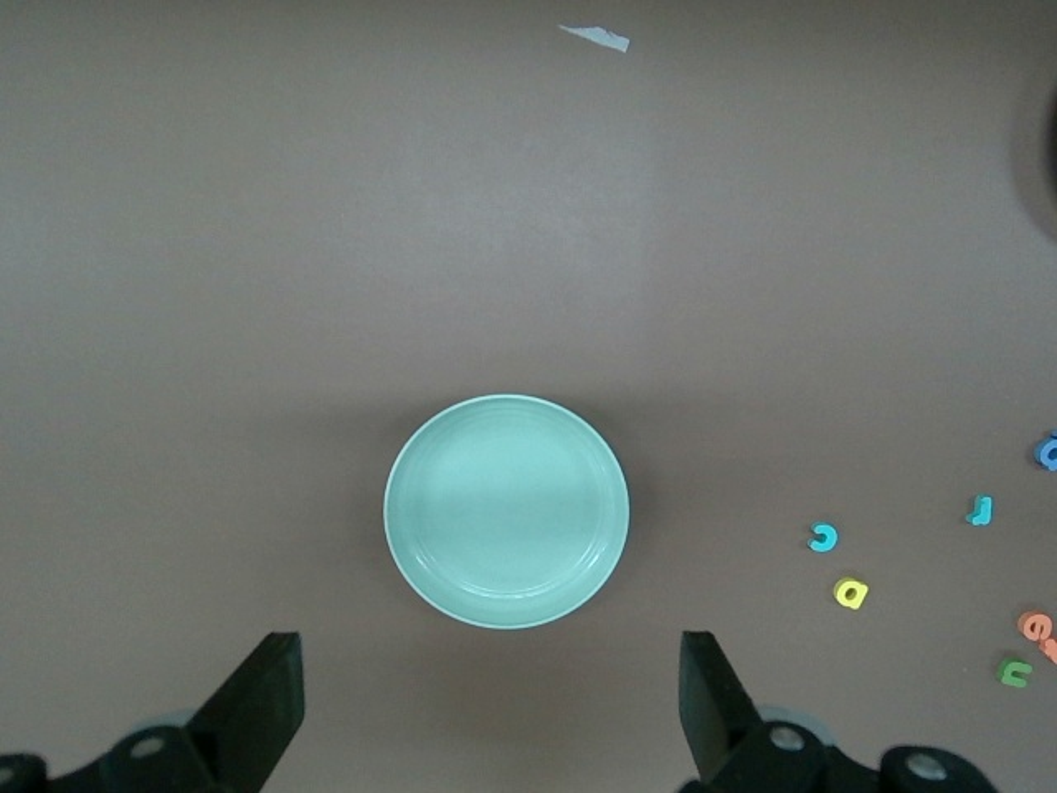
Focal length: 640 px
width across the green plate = 0.196 metres
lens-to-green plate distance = 0.533 metres
